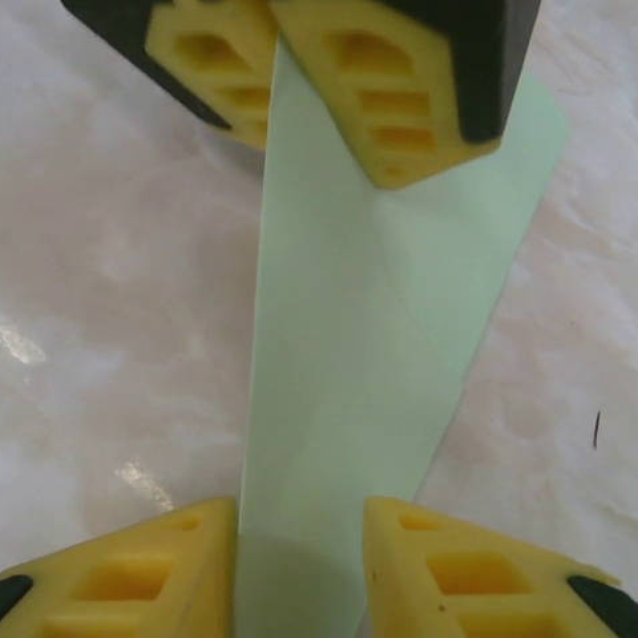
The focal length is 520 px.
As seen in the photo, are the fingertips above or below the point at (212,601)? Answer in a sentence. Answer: In the photo, the fingertips are above the point at (212,601).
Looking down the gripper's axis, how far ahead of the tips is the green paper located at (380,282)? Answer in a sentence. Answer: Along the gripper's pointing direction, the green paper located at (380,282) lies ahead of the fingertips by 46 millimeters.
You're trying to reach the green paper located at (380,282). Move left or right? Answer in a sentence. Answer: Compared with the jaws, the green paper located at (380,282) is off to the right.
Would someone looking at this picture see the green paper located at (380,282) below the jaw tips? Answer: No.
